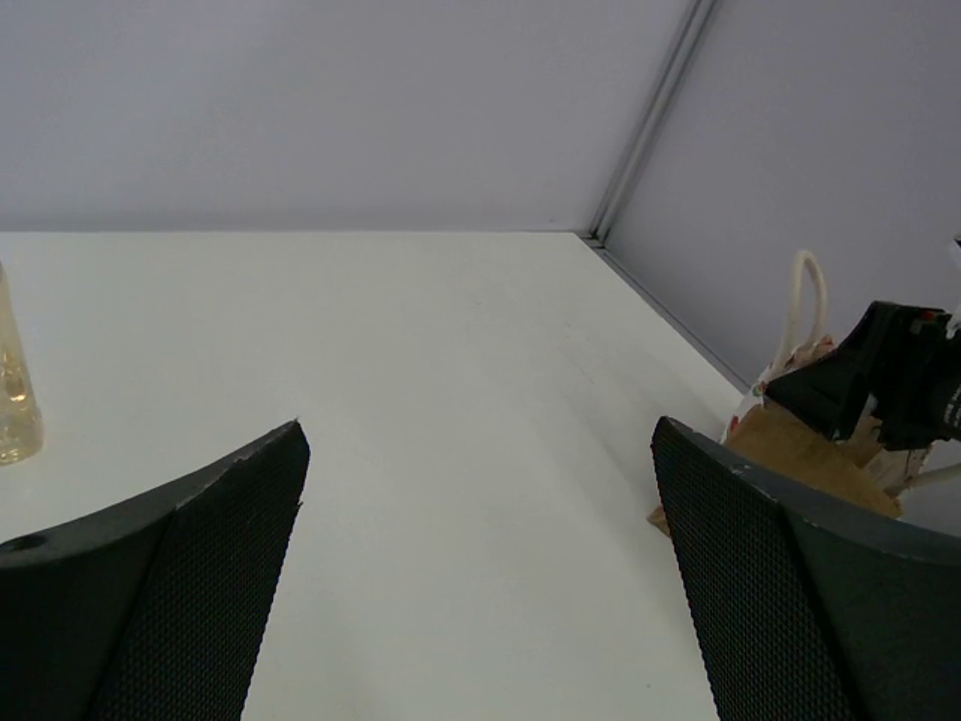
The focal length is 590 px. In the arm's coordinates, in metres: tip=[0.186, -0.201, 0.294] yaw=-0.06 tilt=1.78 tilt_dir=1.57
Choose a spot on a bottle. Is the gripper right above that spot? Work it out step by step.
Bottle: pixel (21, 424)
Spot straight below the gripper: below the image
Offset right in the image ≈ -0.255 m
Offset up in the image ≈ 0.184 m
Image right, in the arm's axes = (cos(yaw), sin(yaw)) = (cos(-0.06), sin(-0.06)) = (0.998, -0.060)
Image up, in the arm's axes = (-sin(yaw), cos(yaw)) = (0.060, 0.998)
Move = offset right × image right + offset up × image up = -0.255 × (0.998, -0.060) + 0.184 × (0.060, 0.998) = (-0.243, 0.199) m
Goal = tip + move = (0.186, -0.201) + (-0.243, 0.199) = (-0.057, -0.002) m
Length of the move = √((-0.243)² + 0.199²) = 0.314 m
Lined up (within 0.02 m)? 0.314 ≥ 0.02, so no
